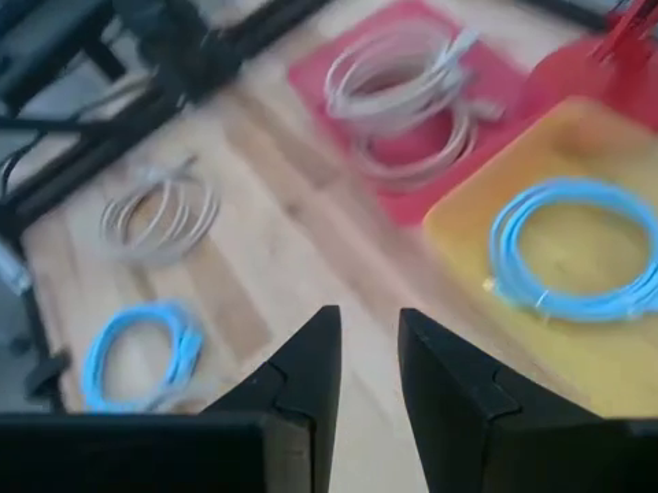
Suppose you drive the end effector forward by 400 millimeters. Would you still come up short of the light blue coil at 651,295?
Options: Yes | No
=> No
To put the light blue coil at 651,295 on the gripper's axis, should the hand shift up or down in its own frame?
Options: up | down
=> down
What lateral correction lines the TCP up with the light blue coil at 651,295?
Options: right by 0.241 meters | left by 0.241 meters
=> right by 0.241 meters
